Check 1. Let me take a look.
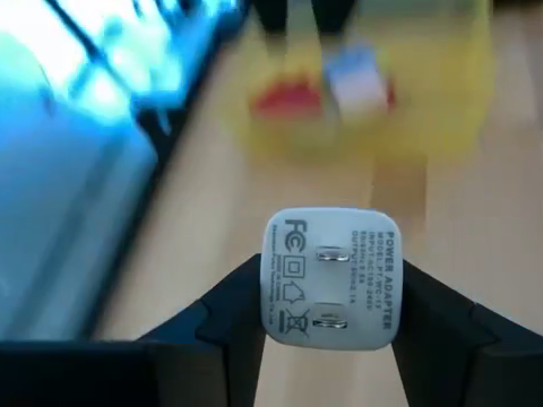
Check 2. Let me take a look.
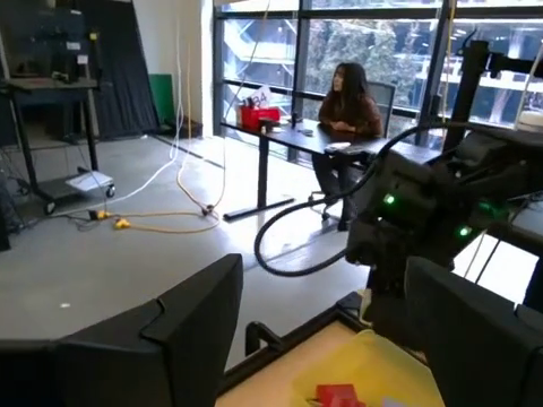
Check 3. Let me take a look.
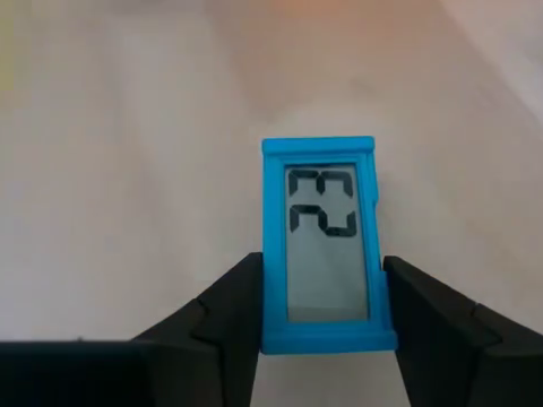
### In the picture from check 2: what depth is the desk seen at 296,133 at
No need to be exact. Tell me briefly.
98 inches, roughly.

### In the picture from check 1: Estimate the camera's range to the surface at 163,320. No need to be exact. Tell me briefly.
Maybe 13 inches.

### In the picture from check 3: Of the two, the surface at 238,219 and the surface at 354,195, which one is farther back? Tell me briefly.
That would be the surface at 238,219.

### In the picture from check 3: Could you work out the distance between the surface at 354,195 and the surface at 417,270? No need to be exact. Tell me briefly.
Around 1 inch, point to point.

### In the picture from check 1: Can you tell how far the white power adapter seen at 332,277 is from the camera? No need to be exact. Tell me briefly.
Depth: 3 inches.

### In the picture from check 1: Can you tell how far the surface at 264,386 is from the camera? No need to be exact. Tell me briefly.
Depth: 11 inches.

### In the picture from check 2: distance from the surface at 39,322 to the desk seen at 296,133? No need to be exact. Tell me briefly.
approx 71 inches

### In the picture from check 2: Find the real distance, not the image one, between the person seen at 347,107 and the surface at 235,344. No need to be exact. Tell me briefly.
I get 68 inches.

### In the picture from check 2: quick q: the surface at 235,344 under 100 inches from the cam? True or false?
true

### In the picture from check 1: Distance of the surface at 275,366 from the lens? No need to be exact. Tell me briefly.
Estimated at 11 inches.

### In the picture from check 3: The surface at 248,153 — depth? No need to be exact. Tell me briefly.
Approximately 6 inches.

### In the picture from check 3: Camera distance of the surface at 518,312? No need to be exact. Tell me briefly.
Estimated at 4 inches.

